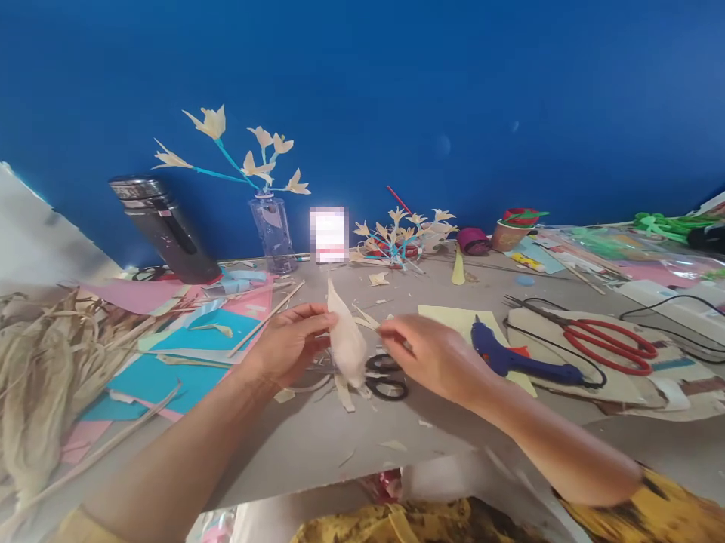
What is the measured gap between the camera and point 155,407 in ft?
0.846

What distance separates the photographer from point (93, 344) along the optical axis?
0.935 feet

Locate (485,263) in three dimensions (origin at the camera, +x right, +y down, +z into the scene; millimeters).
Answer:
(284, -26, 598)

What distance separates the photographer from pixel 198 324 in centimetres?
35.4

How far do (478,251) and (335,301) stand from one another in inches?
18.27

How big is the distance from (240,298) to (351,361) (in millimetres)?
279

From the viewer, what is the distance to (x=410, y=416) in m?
0.291

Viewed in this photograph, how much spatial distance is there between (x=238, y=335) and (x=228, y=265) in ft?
0.846

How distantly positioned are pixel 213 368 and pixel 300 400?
0.441ft

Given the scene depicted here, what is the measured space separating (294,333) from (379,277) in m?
0.303

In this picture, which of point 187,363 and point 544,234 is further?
point 544,234

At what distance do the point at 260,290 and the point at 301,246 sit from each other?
14.4 centimetres

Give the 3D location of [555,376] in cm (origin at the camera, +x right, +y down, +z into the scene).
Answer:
(24.0, 17.7, 33.4)

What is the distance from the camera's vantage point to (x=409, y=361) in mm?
258

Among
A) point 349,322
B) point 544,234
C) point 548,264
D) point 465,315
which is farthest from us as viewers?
point 544,234

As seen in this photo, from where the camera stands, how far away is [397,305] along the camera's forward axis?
0.454 m

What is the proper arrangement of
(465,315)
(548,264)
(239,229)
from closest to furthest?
(465,315) < (239,229) < (548,264)

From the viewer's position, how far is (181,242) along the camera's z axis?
0.377m

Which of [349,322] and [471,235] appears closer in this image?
[349,322]

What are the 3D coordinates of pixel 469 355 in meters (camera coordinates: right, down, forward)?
(0.101, 0.108, 0.244)

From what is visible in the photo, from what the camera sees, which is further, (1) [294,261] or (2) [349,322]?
(1) [294,261]

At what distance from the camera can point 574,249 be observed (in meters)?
0.661

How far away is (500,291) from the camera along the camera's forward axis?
0.512 meters
